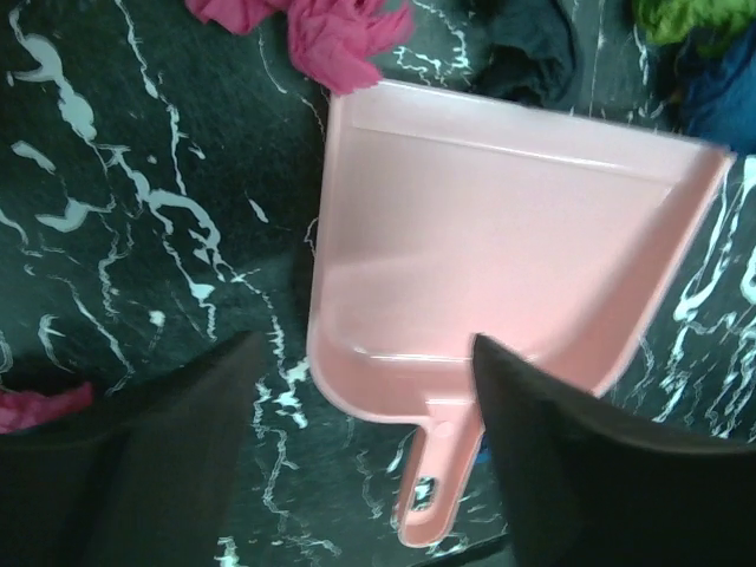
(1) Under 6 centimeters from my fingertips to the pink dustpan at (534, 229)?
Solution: no
